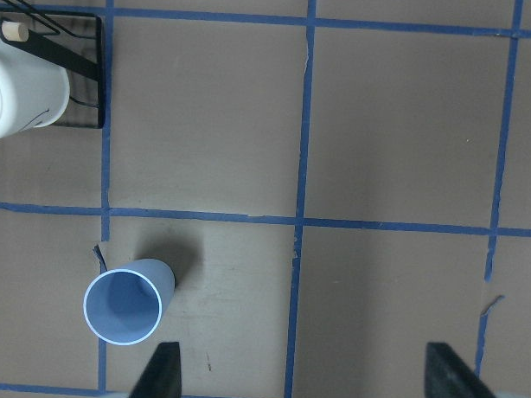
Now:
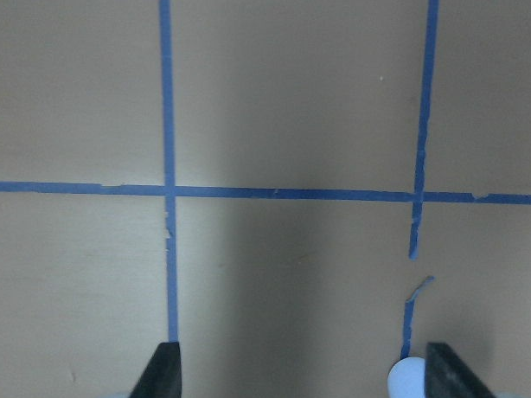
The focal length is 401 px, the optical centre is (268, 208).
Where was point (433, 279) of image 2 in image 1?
[504, 297]
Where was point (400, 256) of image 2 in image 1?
[478, 278]
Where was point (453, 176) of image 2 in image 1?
[521, 216]
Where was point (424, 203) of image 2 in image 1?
[498, 237]
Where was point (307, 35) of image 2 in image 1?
[411, 106]
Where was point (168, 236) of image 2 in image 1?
[295, 256]
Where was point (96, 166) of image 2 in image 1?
[244, 201]
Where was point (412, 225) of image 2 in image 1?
[488, 254]
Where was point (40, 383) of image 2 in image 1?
[185, 370]
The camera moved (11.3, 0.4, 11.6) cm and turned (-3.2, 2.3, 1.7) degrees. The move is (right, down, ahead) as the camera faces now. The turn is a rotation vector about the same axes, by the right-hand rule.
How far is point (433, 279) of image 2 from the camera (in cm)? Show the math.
Match in image 1: (504, 297)
Lens distortion: small
With the camera's turn undone = (504, 297) rotated by (3.2, -2.3, -1.7) degrees = (483, 266)
Parallax in x = 483 - 433 = 50 px
Pixels from centre = 483 - 268 = 215 px
Depth = (focal length × move right - pixels from centre × move ahead) / parallax = (401 × 11.3 - 215 × 11.6) / 50 = (4531.3 - 2494) / 50 = 2037.3 / 50 = 40.7 cm
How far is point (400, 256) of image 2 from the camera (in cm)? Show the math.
Match in image 1: (478, 278)
Lens distortion: small
With the camera's turn undone = (478, 278) rotated by (3.2, -2.3, -1.7) degrees = (458, 248)
Parallax in x = 458 - 400 = 58 px
Pixels from centre = 458 - 268 = 190 px
Depth = (focal length × move right - pixels from centre × move ahead) / parallax = (401 × 11.3 - 190 × 11.6) / 58 = (4531.3 - 2204) / 58 = 2327.3 / 58 = 40.1 cm
